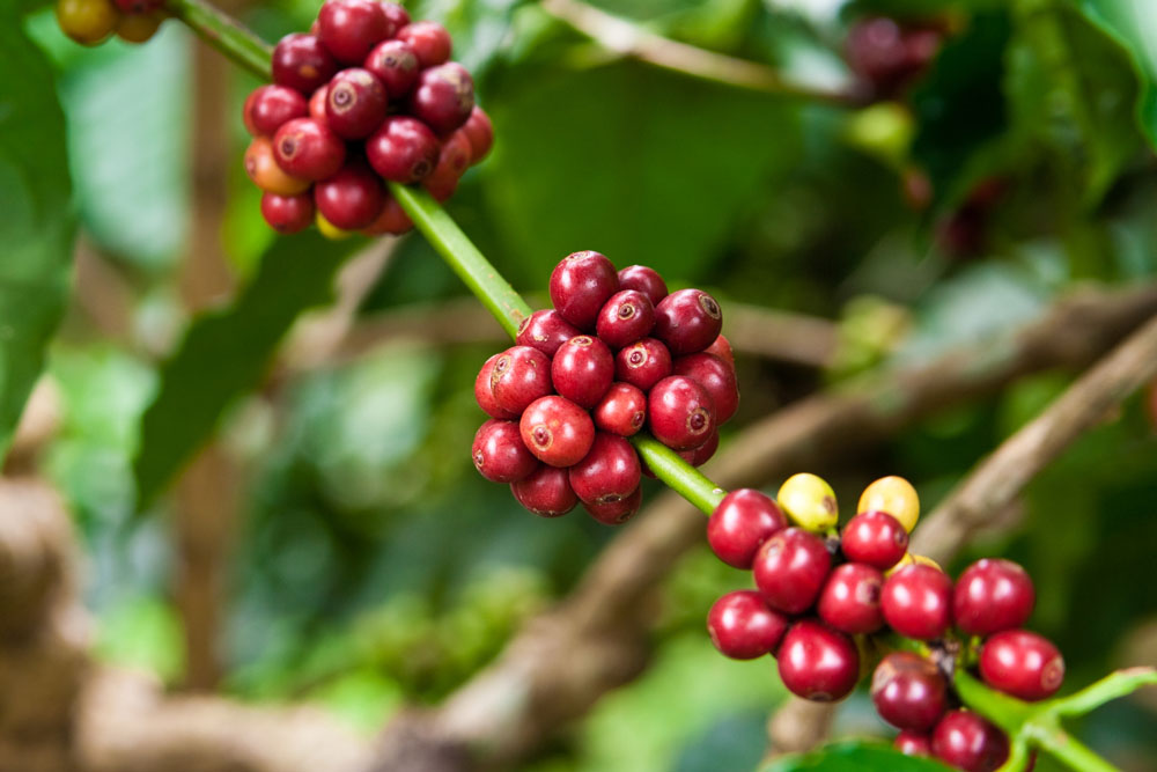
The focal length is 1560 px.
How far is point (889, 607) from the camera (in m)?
0.250
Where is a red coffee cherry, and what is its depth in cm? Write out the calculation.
Pixel: (743, 526)
Edges: (716, 554), (769, 497)
Size in pixels = √((769 − 716)² + (554 − 497)²) = 78 px
Physical size ≈ 1.3 cm
Depth = focal length × physical size / size in pixels = 1560 × 1.3 / 78 = 26.0 cm
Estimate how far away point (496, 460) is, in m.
0.275
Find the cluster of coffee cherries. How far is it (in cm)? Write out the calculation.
Pixel: (602, 388)
Edges: (493, 480), (706, 293)
Size in pixels = √((706 − 493)² + (480 − 293)²) = 283 px
Physical size ≈ 5.0 cm
Depth = focal length × physical size / size in pixels = 1560 × 5.0 / 283 = 27.6 cm
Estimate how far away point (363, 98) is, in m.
0.309
